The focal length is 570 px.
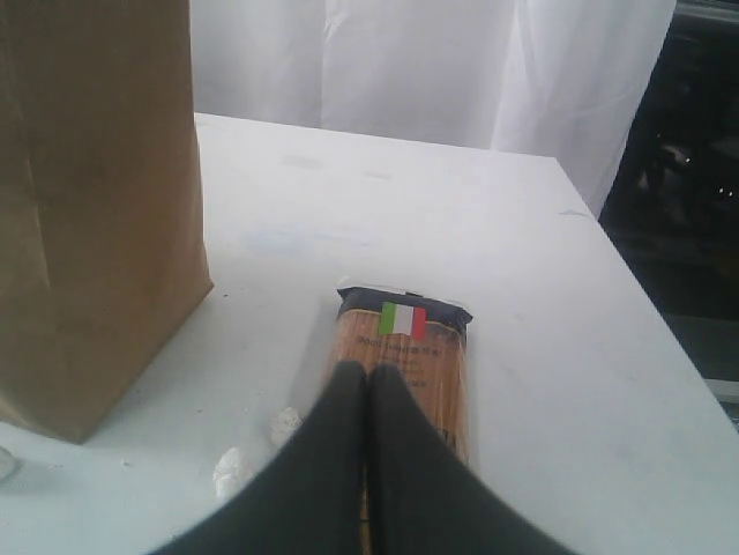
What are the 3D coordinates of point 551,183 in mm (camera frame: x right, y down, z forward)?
(206, -79, 643)

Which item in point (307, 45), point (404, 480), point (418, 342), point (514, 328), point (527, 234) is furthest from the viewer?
point (307, 45)

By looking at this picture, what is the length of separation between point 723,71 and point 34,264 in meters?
1.54

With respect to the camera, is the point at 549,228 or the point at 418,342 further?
the point at 549,228

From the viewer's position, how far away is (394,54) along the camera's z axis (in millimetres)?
732

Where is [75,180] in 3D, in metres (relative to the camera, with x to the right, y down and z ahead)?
(-0.122, -0.030, 0.239)

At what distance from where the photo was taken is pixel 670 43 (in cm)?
124.1

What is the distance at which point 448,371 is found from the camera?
0.33 m

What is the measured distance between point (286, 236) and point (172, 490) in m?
0.25

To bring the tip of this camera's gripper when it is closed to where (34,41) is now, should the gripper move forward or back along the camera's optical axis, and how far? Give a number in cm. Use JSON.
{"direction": "forward", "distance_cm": 8.3}

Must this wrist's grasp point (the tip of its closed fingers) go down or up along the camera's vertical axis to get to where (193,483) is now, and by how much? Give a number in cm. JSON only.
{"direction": "down", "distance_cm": 7.8}

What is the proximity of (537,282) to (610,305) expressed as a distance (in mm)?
57

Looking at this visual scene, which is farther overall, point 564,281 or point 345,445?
point 564,281

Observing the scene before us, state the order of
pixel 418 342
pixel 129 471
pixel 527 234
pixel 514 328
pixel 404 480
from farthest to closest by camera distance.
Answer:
pixel 527 234 > pixel 514 328 > pixel 418 342 > pixel 129 471 > pixel 404 480

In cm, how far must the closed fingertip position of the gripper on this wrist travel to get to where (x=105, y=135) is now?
19.0

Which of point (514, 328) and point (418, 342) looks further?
point (514, 328)

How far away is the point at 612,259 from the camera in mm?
512

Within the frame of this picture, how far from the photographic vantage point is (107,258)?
10.65 inches

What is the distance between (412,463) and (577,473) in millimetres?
269

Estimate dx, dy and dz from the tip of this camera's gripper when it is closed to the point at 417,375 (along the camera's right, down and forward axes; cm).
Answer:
(2.6, 3.4, 19.8)

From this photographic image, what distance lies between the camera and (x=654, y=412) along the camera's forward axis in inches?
13.97

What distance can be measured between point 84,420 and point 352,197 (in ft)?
1.09

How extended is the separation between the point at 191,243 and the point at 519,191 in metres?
0.38

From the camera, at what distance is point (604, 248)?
529 mm

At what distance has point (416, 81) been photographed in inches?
29.46

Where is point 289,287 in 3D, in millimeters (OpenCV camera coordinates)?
(-59, 25, 425)

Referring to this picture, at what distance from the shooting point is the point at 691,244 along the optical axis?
1.76m
